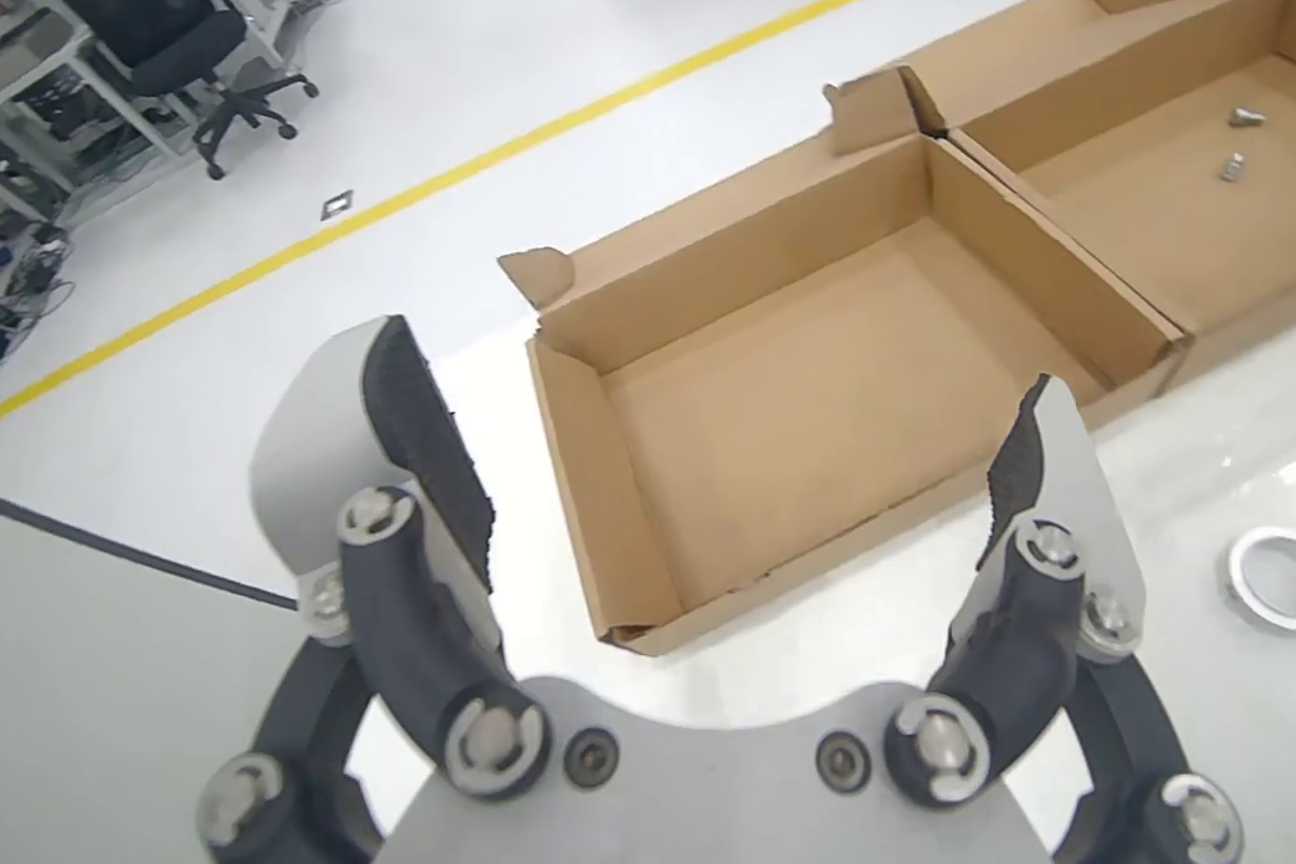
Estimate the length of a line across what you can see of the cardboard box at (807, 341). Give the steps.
True span ≈ 32.3 cm
Opposite edges: (556, 470), (1046, 219)
Span in the image = √((1046 - 556)² + (470 - 219)²) = 551 px
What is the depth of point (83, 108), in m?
2.877
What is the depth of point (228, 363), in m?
1.753
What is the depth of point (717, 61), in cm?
198.7
